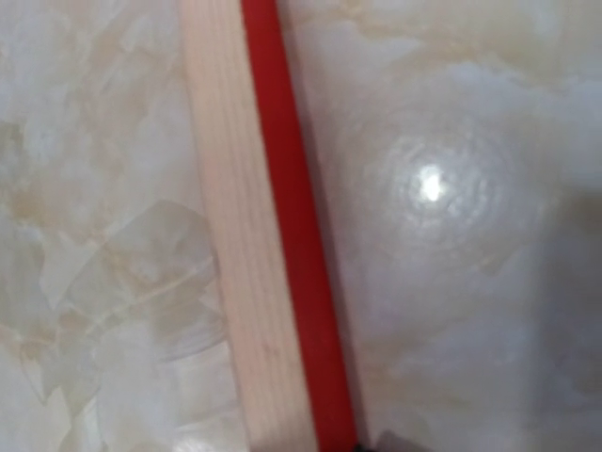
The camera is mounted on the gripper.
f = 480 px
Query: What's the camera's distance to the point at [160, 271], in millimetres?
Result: 127 millimetres.
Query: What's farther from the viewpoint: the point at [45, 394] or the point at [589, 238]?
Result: The point at [45, 394].
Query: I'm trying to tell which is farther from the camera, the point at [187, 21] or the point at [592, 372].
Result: The point at [187, 21].
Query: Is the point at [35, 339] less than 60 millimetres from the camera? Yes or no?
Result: No.
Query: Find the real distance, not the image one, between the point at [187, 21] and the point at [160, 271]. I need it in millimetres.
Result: 65 millimetres.
